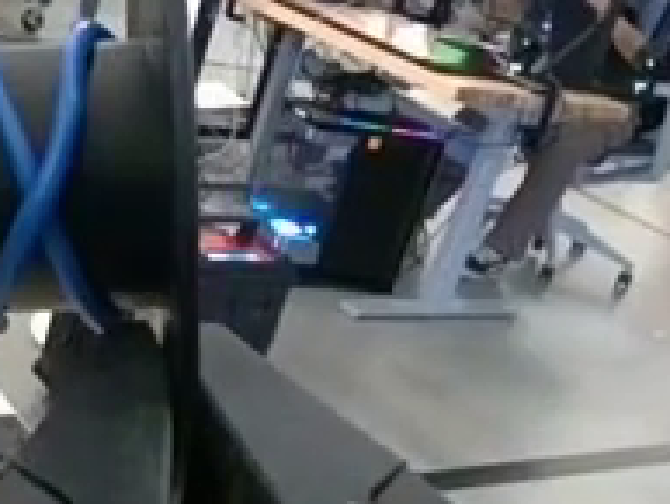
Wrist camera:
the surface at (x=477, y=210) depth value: 12 ft
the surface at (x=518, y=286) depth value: 13 ft
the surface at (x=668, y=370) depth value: 12 ft
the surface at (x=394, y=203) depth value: 11 ft
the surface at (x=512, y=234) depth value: 12 ft
